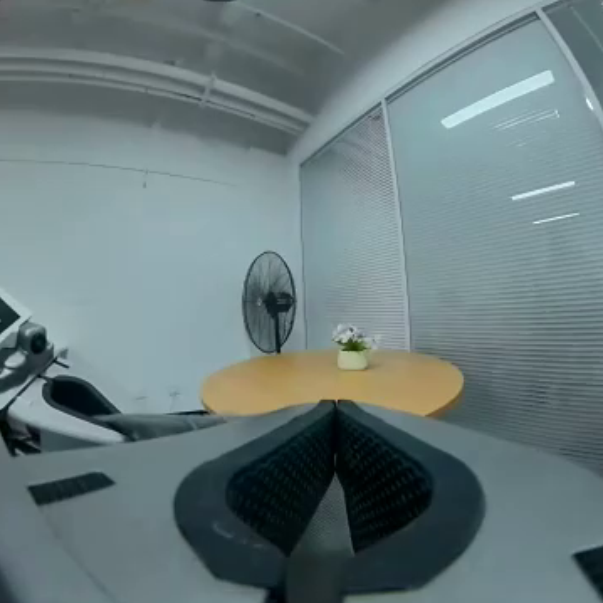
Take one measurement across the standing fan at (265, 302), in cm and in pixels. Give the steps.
Actual size ≈ 40.6 cm
Endpoints: (242, 302), (294, 302)
Size in the image = 294 − 242 = 52 px
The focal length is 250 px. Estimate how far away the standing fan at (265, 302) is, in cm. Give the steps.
Distance from the camera = focal length × actual size / size in the image = 250 × 40.6 / 52 = 195.2 cm
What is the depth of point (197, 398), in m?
1.795
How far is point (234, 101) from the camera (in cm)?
180.7
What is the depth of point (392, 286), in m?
1.469
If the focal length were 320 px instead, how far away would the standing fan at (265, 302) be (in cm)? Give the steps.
Distance from the camera = focal length × actual size / size in the image = 320 × 40.6 / 52 = 249.8 cm
